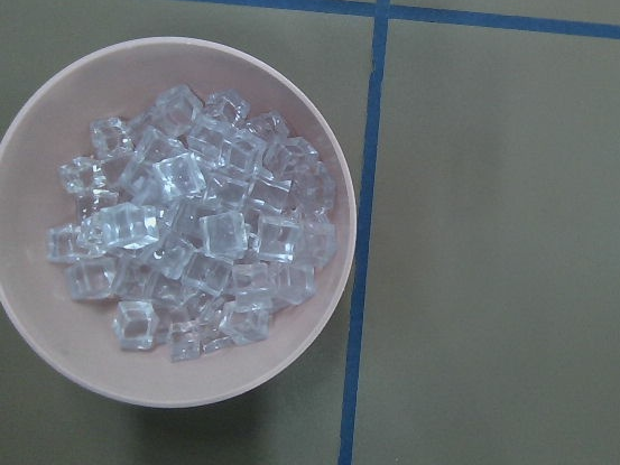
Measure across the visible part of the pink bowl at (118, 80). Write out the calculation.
Actual span ≈ 20.0 cm
Edge pixels: (177, 37), (177, 406)
Span in the image = 406 − 37 = 369 px
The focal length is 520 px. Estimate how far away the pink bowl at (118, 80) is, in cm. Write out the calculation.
Depth = focal length × actual span / span in the image = 520 × 20.0 / 369 = 28.2 cm
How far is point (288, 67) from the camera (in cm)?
37.8
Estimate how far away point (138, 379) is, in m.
0.305
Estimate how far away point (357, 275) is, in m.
0.380
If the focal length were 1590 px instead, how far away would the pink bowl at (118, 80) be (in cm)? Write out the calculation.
Depth = focal length × actual span / span in the image = 1590 × 20.0 / 369 = 86.2 cm
